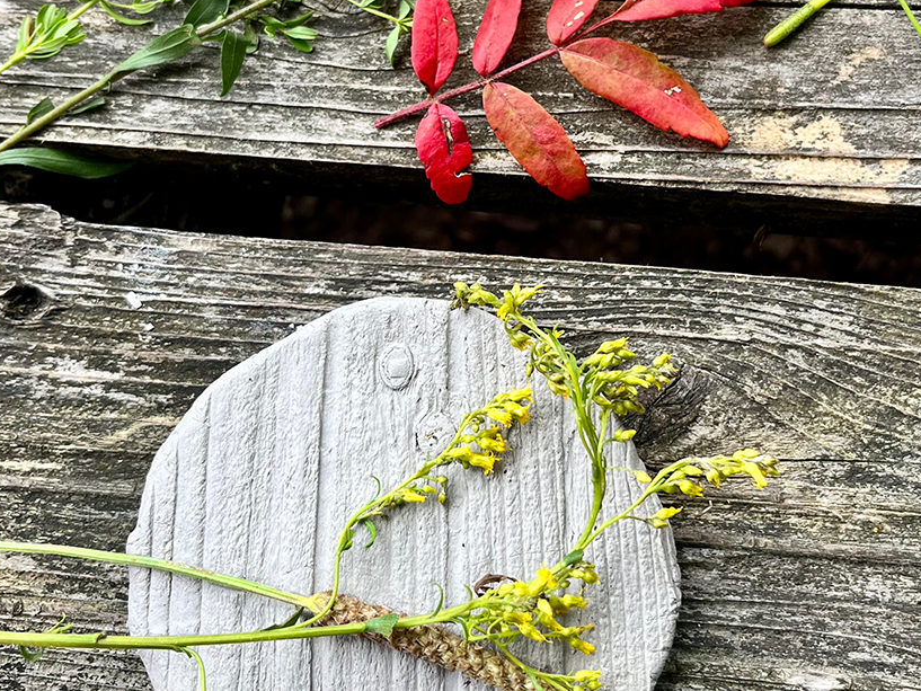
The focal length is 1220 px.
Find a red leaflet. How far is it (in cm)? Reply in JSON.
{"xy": [641, 86], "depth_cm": 22.9}
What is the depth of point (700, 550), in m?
0.229
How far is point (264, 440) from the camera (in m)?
0.223
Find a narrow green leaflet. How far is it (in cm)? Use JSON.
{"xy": [58, 162], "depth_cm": 24.0}
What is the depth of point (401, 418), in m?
0.224
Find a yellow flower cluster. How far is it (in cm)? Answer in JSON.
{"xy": [488, 431], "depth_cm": 21.2}
